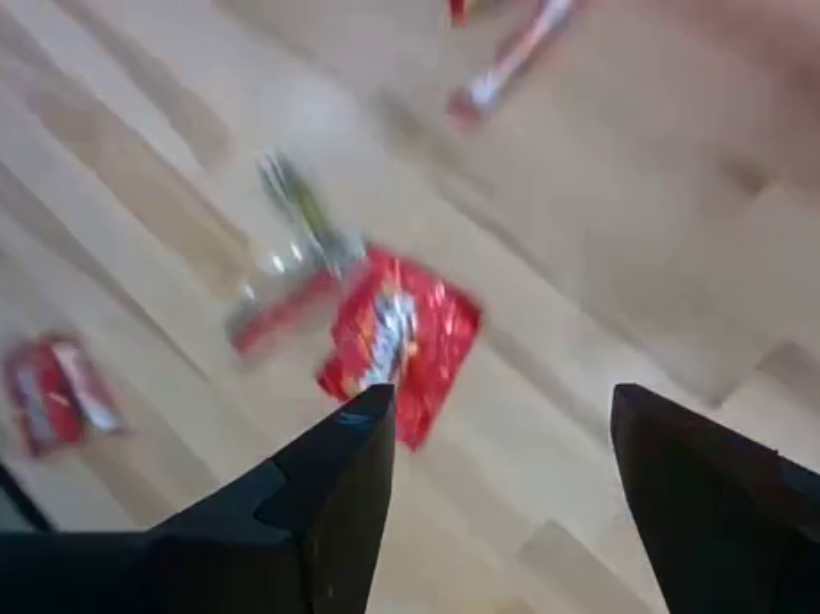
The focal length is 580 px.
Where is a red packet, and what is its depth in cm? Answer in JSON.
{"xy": [408, 319], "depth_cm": 29.0}
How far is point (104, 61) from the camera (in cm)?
36.5
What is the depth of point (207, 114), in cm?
33.5
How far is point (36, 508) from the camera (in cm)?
42.5
